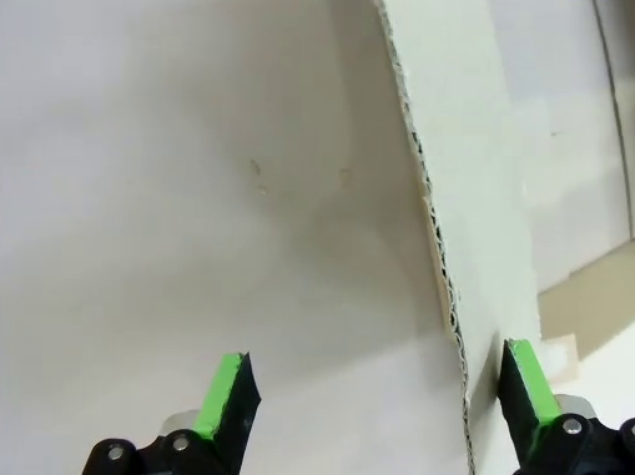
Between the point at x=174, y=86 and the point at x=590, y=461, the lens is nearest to the point at x=590, y=461.
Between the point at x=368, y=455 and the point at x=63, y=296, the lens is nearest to the point at x=63, y=296.
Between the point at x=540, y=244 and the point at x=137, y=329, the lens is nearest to the point at x=137, y=329.
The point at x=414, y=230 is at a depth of 30.6 cm.
